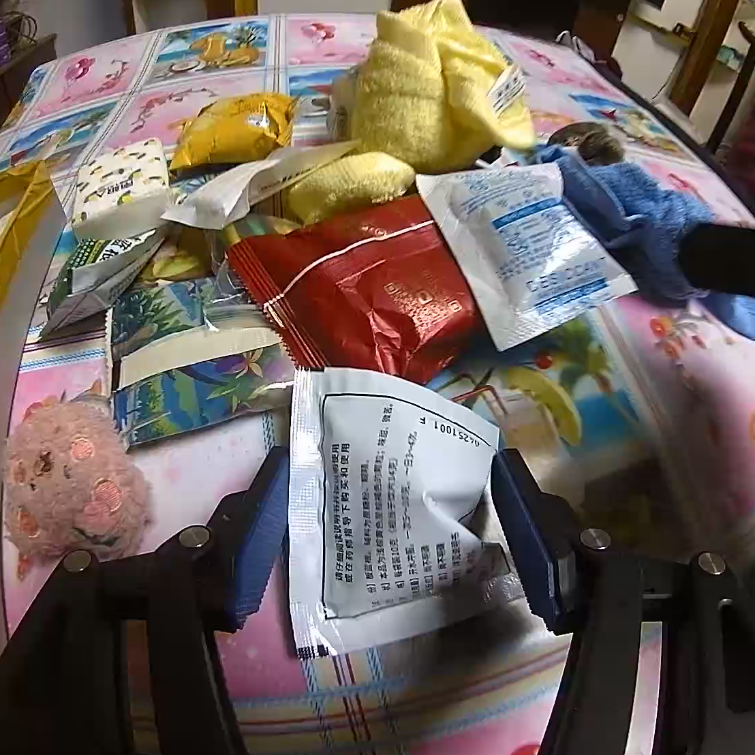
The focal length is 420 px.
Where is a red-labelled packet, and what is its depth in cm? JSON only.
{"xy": [371, 288], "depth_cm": 13.6}
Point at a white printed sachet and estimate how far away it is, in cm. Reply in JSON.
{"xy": [397, 544], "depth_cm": 9.9}
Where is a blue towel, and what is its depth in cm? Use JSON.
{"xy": [643, 221], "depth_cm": 17.3}
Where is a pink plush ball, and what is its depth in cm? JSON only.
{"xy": [75, 491], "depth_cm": 9.1}
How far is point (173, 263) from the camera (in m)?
0.173
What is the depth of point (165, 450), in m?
0.127
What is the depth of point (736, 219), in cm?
28.0
